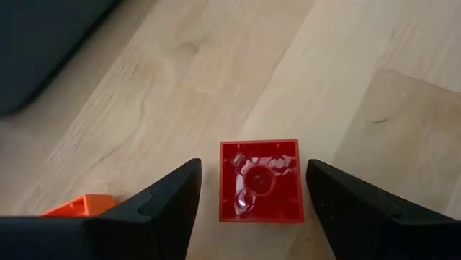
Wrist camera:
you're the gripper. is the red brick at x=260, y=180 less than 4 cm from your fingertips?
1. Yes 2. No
1

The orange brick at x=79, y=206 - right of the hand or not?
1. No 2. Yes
1

